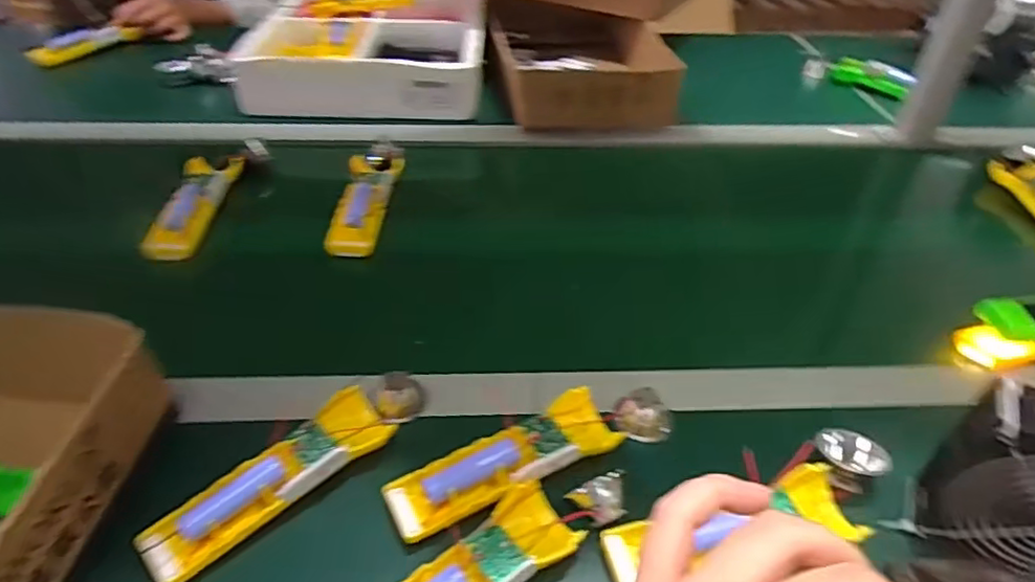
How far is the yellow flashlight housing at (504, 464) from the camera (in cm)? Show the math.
Endpoints: (390, 516), (602, 416)
Real size ≈ 15.9 cm
Apparent size = √((602 - 390)² + (516 - 416)²) = 234 px
Focal length ≈ 650 px
Distance = focal length · real size / apparent size = 650 · 15.9 / 234 = 44.2 cm
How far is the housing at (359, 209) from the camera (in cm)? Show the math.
Endpoints: (397, 148), (362, 258)
Real size ≈ 12.4 cm
Apparent size = √((397 - 362)² + (258 - 148)²) = 115 px
Distance = focal length · real size / apparent size = 650 · 12.4 / 115 = 70.1 cm
